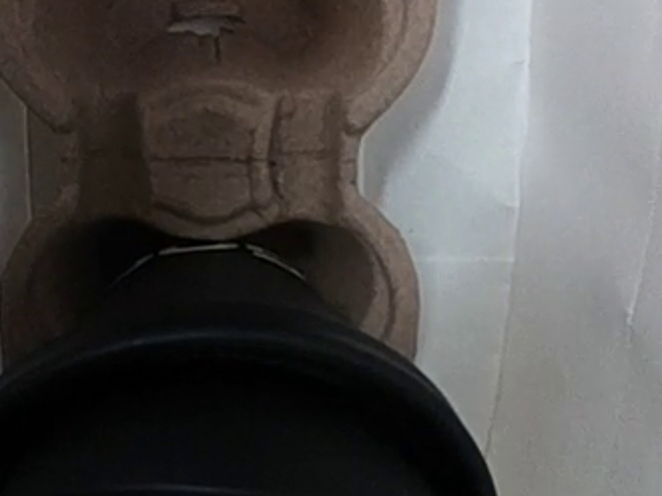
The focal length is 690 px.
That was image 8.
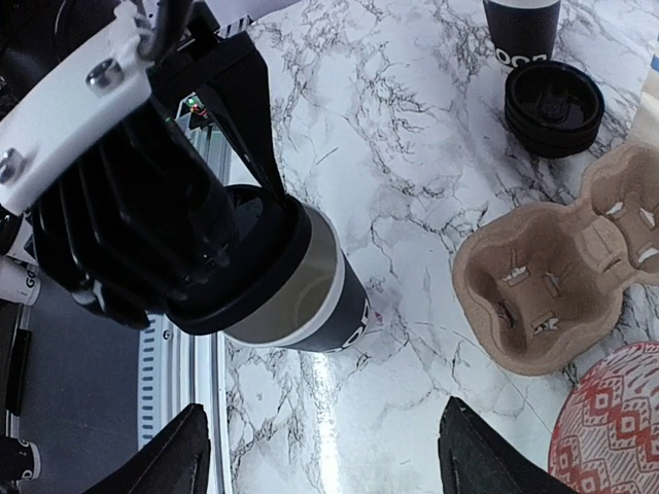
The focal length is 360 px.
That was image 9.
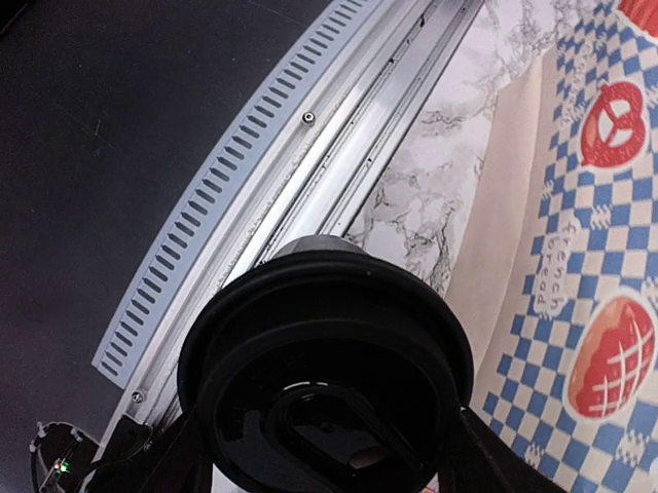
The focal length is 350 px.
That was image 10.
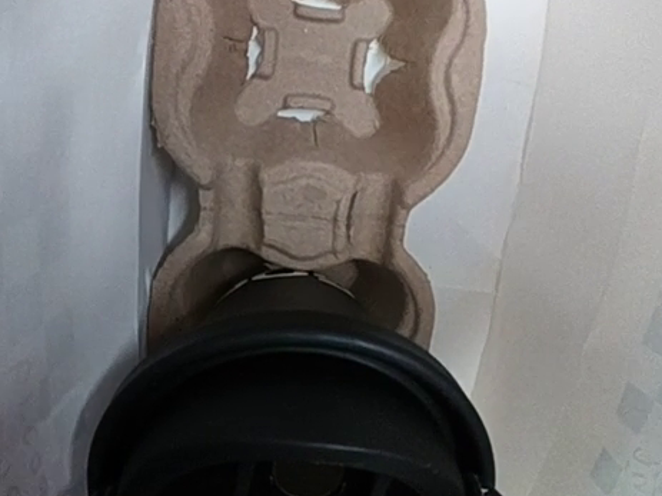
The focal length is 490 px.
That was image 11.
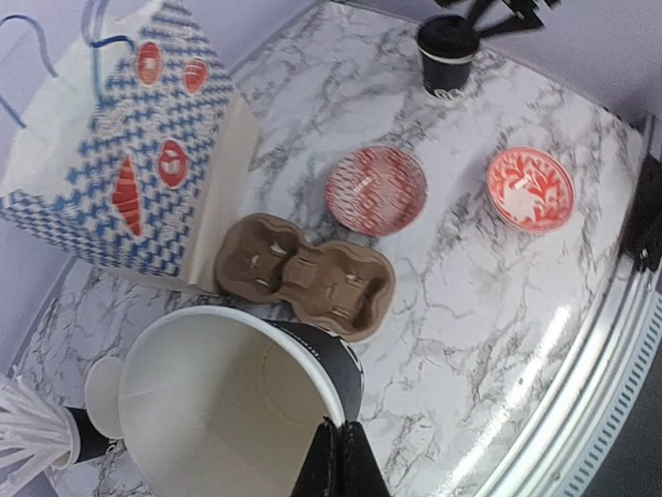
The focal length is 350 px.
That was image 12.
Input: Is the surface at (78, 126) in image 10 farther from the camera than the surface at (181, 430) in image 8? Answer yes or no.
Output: Yes
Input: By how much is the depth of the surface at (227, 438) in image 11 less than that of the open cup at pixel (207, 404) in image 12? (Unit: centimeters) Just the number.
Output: 7.2
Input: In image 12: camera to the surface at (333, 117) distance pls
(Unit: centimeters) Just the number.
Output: 51.0
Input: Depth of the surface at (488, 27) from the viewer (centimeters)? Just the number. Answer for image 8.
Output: 19.7
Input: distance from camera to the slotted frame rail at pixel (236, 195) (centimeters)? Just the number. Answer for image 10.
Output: 27.4
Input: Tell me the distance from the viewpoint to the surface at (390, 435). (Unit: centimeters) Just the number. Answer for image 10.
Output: 8.6
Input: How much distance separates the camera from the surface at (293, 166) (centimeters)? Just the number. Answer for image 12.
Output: 49.0
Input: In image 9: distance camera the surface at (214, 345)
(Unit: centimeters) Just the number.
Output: 31.9
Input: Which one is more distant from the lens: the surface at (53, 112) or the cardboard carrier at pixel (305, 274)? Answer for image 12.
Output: cardboard carrier at pixel (305, 274)
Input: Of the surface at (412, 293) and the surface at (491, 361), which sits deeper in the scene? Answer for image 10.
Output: surface at (491, 361)
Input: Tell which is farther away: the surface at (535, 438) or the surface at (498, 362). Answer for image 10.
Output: surface at (498, 362)
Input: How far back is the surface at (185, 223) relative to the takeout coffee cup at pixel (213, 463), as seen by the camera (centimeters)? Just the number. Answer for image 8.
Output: 7.8
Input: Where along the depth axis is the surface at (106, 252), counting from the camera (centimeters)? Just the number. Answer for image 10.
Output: 26.3
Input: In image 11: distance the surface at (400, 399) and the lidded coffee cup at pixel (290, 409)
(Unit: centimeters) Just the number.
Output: 2.2
